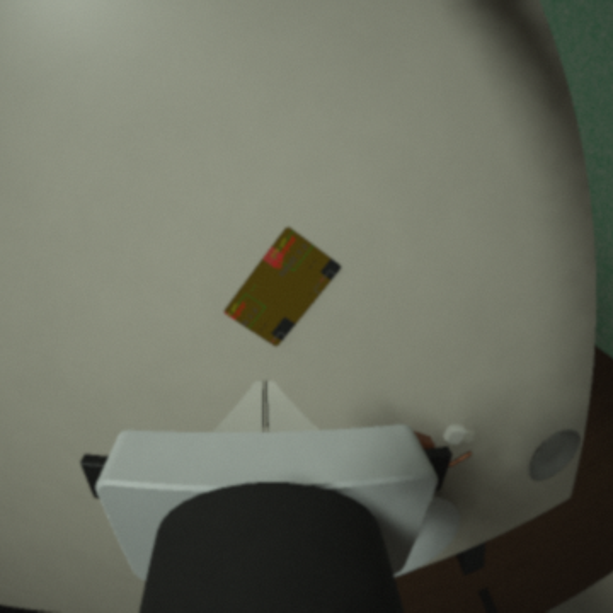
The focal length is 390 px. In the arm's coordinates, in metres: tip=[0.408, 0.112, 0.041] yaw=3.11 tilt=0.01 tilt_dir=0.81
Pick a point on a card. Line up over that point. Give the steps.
Card: pixel (281, 286)
Going straight down, the gripper lands at: (264, 299)
Offset right in the image ≈ 0.014 m
Offset up in the image ≈ 0.010 m
Image right, in the arm's axes = (cos(yaw), sin(yaw)) = (cos(3.11), sin(3.11)) = (-1.000, 0.032)
Image up, in the arm's axes = (-sin(yaw), cos(yaw)) = (-0.032, -1.000)
Move = offset right × image right + offset up × image up = 0.014 × (-1.000, 0.032) + 0.010 × (-0.032, -1.000) = (-0.014, -0.010) m
New position = tip + move = (0.408, 0.112) + (-0.014, -0.010) = (0.394, 0.102) m
Distance to move = √((-0.014)² + (-0.010)²) = 0.017 m
Already lined up (within 0.02 m)? 0.017 < 0.02, so yes
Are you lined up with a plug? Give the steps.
Plug: pixel (458, 435)
Going straight down, the gripper lands at: (264, 299)
Offset right in the image ≈ 0.194 m
Offset up in the image ≈ -0.145 m
Image right, in the arm's axes = (cos(yaw), sin(yaw)) = (cos(3.11), sin(3.11)) = (-1.000, 0.032)
Image up, in the arm's axes = (-sin(yaw), cos(yaw)) = (-0.032, -1.000)
Move = offset right × image right + offset up × image up = 0.194 × (-1.000, 0.032) + (-0.145) × (-0.032, -1.000) = (-0.189, 0.151) m
New position = tip + move = (0.408, 0.112) + (-0.189, 0.151) = (0.219, 0.263) m
Distance to move = √((-0.189)² + 0.151²) = 0.242 m
Lined up (within 0.02 m)? 0.242 ≥ 0.02, so no
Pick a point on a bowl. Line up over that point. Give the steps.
Bowl: pixel (554, 455)
Going straight down, the gripper lands at: (264, 299)
Offset right in the image ≈ 0.369 m
Offset up in the image ≈ -0.218 m
Image right, in the arm's axes = (cos(yaw), sin(yaw)) = (cos(3.11), sin(3.11)) = (-1.000, 0.032)
Image up, in the arm's axes = (-sin(yaw), cos(yaw)) = (-0.032, -1.000)
Move = offset right × image right + offset up × image up = 0.369 × (-1.000, 0.032) + (-0.218) × (-0.032, -1.000) = (-0.362, 0.230) m
New position = tip + move = (0.408, 0.112) + (-0.362, 0.230) = (0.046, 0.342) m
Distance to move = √((-0.362)² + 0.230²) = 0.429 m
Already lined up (within 0.02 m)? 0.429 ≥ 0.02, so no
